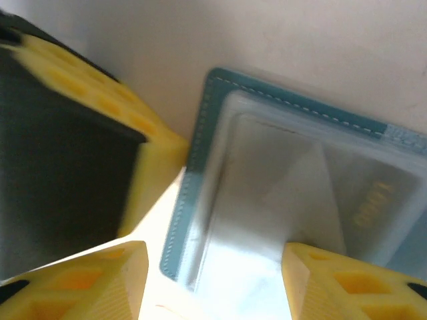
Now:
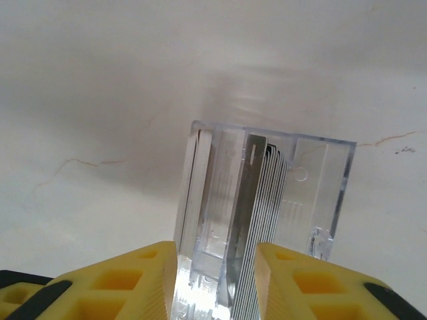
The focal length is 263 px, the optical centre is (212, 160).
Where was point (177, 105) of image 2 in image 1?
out of view
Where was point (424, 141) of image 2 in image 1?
out of view
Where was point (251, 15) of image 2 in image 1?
out of view
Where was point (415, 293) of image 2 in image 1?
out of view
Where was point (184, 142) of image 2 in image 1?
out of view
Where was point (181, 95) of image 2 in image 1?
out of view
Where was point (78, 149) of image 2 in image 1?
out of view
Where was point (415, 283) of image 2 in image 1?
out of view
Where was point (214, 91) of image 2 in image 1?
out of view
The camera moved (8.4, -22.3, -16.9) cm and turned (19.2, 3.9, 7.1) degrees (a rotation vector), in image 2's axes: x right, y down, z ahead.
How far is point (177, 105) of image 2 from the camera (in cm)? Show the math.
In image 1: out of view, so can't triangulate
Estimated depth ≈ 22.7 cm
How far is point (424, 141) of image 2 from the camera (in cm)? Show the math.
In image 1: out of view, so can't triangulate
Estimated depth ≈ 17.1 cm
